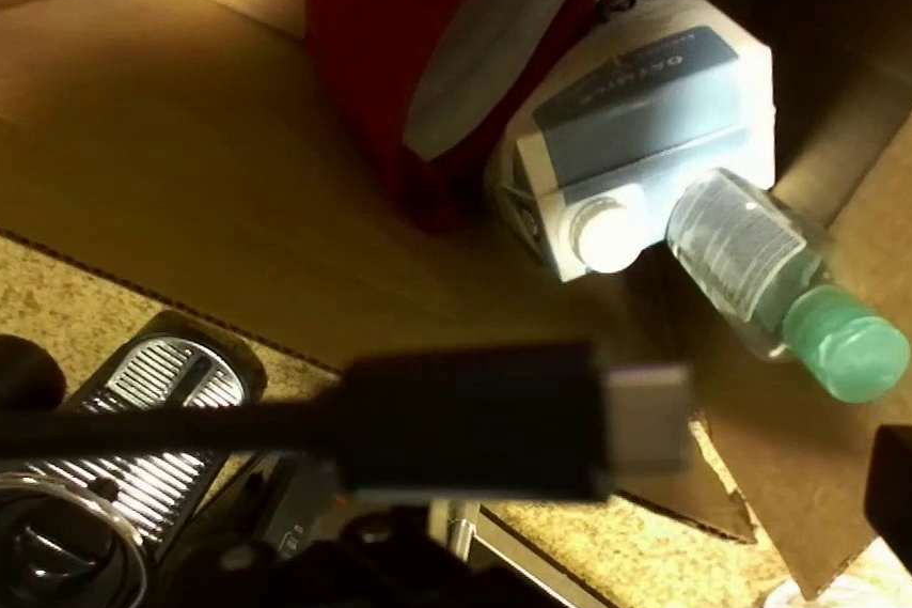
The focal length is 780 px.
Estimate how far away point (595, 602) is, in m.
0.662
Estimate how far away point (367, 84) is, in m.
0.339
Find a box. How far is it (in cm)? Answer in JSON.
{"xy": [106, 119], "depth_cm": 26.1}
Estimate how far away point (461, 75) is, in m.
0.333
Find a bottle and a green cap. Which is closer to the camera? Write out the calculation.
Bottle: pixel (747, 247), depth ≈ 24.1 cm
Green cap: pixel (842, 338), depth ≈ 19.9 cm
Comparison: 19.9 < 24.1
Answer: green cap
